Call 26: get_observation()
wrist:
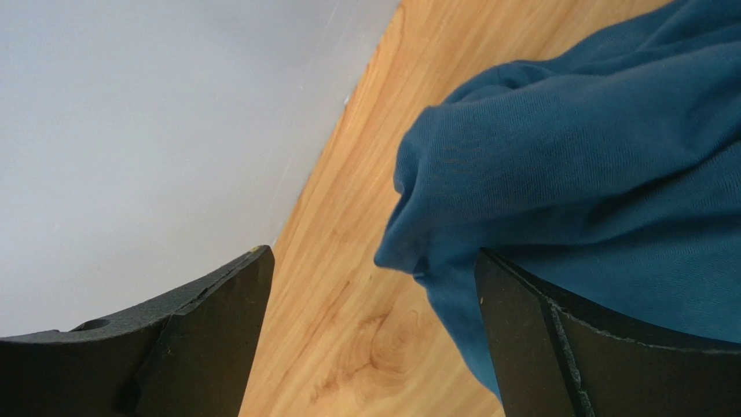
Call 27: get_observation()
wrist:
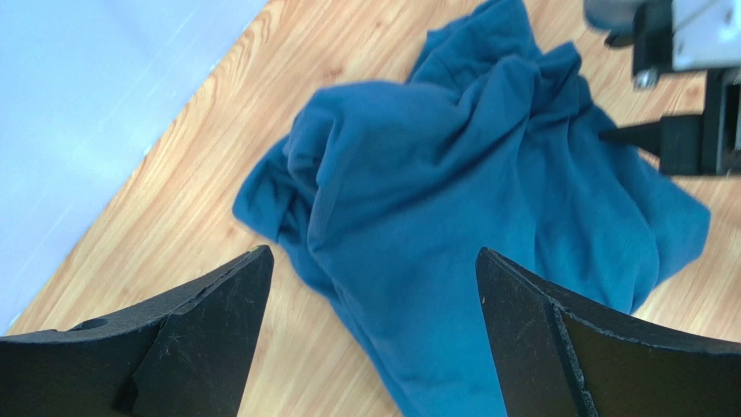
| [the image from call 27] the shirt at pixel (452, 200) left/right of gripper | Right. |
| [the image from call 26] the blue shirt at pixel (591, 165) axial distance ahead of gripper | 0.5 inches. |
